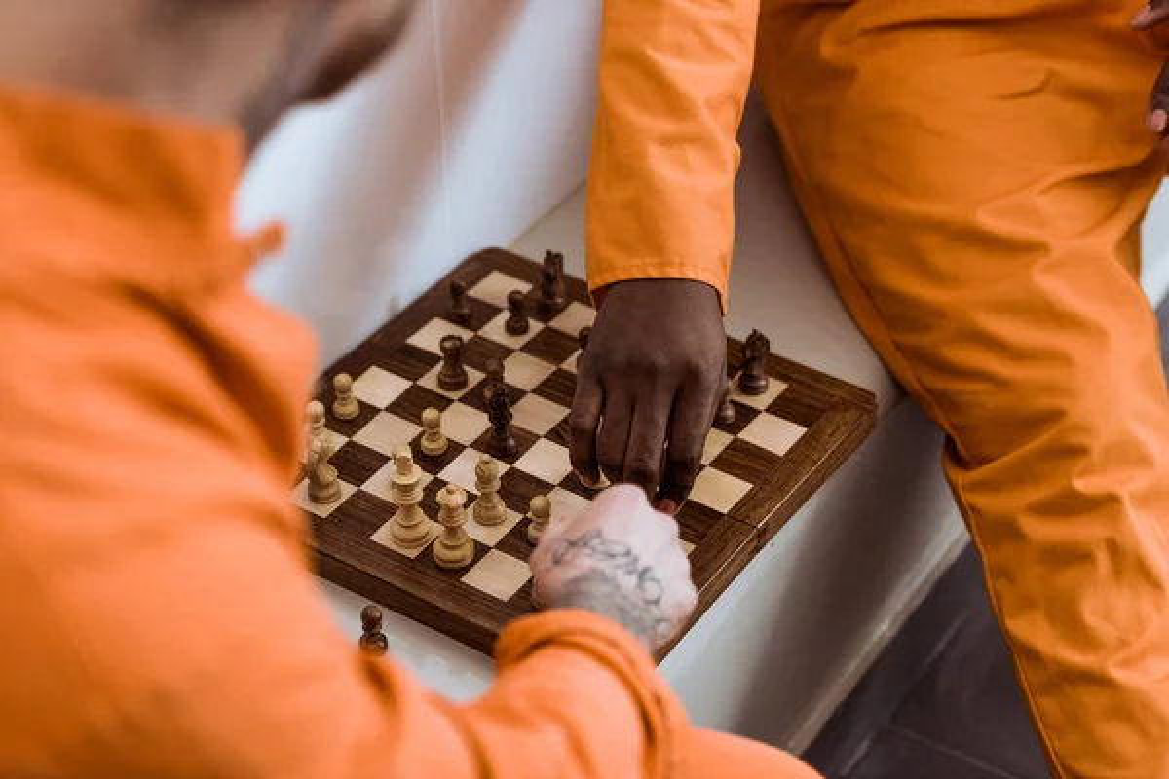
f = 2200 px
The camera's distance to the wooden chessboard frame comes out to 1.5 metres.
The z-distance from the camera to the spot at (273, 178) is 1.5 metres.
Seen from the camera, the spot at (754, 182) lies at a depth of 1.9 metres.
